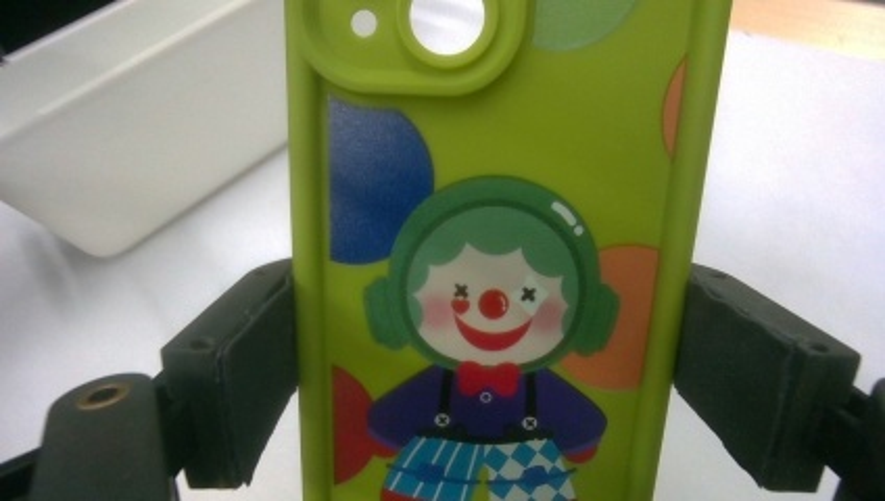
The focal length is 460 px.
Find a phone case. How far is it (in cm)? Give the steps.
Position in the image: (499, 145)
Endpoints: (295, 250), (689, 250)
Size in the image = 689 − 295 = 394 px
Physical size ≈ 6.5 cm
Depth = focal length × physical size / size in the image = 460 × 6.5 / 394 = 7.6 cm
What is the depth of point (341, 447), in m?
0.086
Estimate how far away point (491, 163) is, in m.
0.072
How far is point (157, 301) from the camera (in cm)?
26.0
